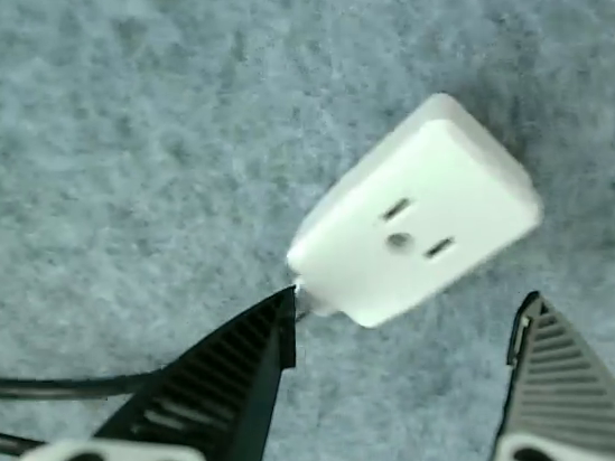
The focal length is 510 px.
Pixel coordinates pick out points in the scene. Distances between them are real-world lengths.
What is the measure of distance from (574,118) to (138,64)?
10.4 centimetres

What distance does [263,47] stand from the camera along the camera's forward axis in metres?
0.117

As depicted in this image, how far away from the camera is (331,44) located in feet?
0.380

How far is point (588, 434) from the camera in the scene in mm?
82

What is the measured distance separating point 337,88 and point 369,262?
4.2 cm

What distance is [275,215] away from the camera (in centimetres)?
13.5

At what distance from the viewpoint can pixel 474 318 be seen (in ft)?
0.473

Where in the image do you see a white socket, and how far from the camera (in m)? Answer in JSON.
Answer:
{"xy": [418, 215], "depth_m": 0.114}

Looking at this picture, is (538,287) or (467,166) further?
(538,287)

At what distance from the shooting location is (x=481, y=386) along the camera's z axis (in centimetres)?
15.4

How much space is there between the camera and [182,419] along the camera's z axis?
88 mm

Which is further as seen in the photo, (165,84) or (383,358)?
(383,358)

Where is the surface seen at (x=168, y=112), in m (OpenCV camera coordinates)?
(-0.034, -0.029, 0.125)

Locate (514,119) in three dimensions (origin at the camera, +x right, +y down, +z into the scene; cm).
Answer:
(4.9, -2.7, 12.0)

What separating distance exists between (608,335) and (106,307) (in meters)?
0.145

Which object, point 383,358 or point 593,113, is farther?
point 383,358

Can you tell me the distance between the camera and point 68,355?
0.161 meters

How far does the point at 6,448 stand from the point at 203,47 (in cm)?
15.8
